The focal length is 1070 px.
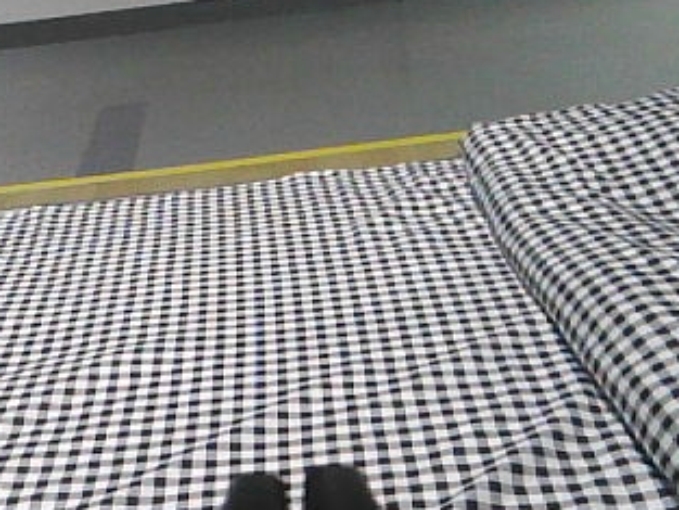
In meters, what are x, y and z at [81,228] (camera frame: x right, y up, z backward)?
(-0.344, 0.035, -1.420)

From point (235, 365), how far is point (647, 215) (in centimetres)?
46.2

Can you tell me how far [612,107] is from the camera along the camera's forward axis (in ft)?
4.571

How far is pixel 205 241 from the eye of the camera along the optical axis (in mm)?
1325

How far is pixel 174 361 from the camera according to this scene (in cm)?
106.4

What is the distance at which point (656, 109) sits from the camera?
4.437ft

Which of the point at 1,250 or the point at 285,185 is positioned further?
the point at 285,185

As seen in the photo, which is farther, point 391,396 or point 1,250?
point 1,250

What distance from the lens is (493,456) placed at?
2.844 feet

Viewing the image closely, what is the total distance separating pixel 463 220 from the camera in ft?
4.265

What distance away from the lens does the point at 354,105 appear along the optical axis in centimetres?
347.3

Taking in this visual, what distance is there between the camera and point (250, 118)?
3.472 metres

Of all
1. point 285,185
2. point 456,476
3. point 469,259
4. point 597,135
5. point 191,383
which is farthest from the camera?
point 285,185

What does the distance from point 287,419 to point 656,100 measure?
70.5 cm

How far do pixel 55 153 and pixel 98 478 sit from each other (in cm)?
262.6

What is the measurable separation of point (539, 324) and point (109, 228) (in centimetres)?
62.1

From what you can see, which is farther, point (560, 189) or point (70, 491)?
point (560, 189)

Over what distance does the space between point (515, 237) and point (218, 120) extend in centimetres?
242.0

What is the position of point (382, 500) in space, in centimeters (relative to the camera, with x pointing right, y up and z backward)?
(3.3, -19.0, -83.1)

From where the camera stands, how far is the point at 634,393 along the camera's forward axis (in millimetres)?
859

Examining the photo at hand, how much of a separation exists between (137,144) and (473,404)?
8.470ft

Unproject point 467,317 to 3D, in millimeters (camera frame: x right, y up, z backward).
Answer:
(128, -63, -1083)

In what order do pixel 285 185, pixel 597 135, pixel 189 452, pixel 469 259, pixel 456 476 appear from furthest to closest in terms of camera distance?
pixel 285 185, pixel 597 135, pixel 469 259, pixel 189 452, pixel 456 476
